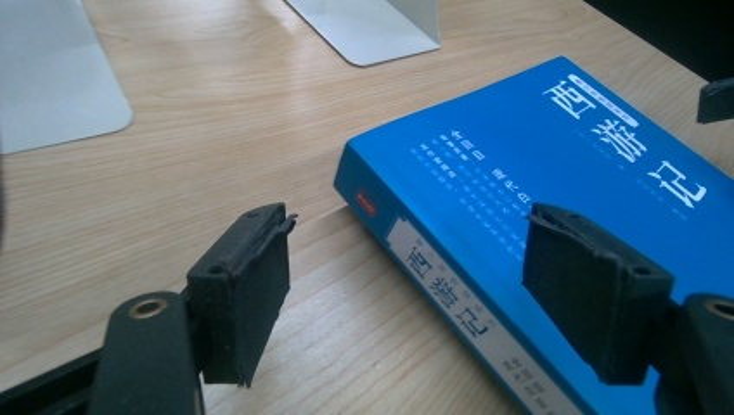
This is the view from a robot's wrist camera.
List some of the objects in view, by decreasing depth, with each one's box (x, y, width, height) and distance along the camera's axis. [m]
white metal bookend: [286, 0, 154, 66]; 0.273 m
white metal bookend: [0, 0, 133, 154]; 0.176 m
blue book: [334, 57, 400, 358]; 0.138 m

